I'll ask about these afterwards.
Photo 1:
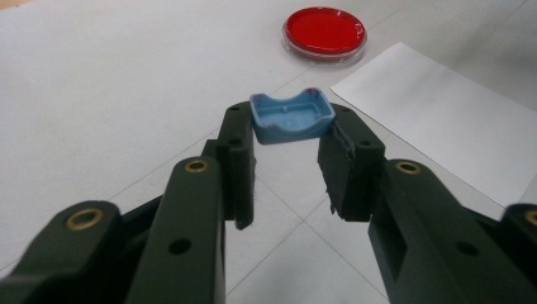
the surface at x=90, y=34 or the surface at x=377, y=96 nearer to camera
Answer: The surface at x=377, y=96
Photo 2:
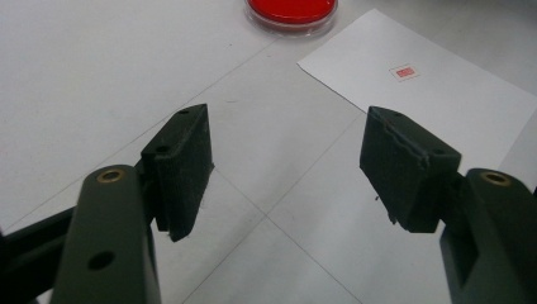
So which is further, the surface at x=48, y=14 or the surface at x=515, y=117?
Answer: The surface at x=48, y=14
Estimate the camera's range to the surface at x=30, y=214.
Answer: About 5.7 inches
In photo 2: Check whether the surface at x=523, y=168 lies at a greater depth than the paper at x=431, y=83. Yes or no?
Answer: No
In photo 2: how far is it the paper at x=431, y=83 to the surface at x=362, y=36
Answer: About 2.7 inches
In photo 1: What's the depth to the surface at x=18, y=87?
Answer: About 9.0 inches
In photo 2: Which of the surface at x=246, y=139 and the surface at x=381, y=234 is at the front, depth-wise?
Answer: The surface at x=381, y=234
